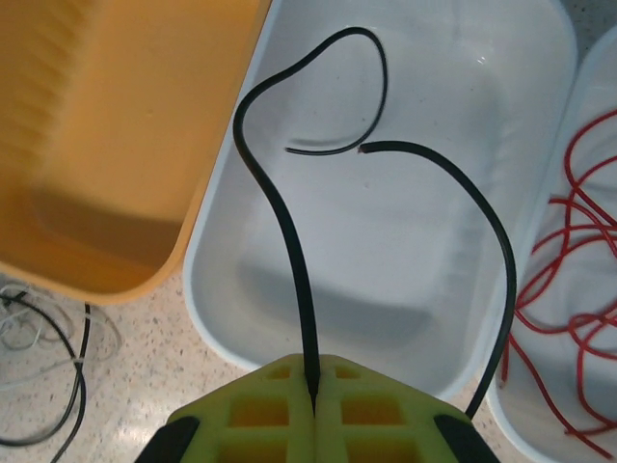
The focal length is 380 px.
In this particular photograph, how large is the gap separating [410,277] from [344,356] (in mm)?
69

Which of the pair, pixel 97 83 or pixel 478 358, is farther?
pixel 97 83

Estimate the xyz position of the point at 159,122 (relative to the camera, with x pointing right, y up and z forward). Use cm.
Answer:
(-10.9, 8.1, 27.2)

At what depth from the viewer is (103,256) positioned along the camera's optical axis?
267 millimetres

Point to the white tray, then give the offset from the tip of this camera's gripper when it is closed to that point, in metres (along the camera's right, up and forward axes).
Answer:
(386,290), offset (0.050, -0.003, 0.162)

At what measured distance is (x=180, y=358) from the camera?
26.7 cm

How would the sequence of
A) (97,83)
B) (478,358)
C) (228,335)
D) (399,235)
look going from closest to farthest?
1. (478,358)
2. (228,335)
3. (399,235)
4. (97,83)

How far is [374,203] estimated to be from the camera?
0.258 metres

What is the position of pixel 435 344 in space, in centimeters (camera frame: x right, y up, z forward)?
(7.5, -6.6, 22.6)

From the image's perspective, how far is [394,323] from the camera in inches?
9.96

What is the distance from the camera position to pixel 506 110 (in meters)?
0.243

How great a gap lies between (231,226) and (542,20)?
0.682 feet

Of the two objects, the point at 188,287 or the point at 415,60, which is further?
the point at 415,60

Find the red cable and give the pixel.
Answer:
[532, 283]

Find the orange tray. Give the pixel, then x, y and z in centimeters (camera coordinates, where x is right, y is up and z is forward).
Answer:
(97, 145), at (-15.6, 6.6, 27.5)

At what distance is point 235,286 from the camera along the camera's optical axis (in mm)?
251

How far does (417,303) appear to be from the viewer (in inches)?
9.92

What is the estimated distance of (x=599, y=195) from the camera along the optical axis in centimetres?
24.6

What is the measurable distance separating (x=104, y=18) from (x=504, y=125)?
0.964 feet

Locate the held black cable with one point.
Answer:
(290,242)

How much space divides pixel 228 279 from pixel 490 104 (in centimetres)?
20.8
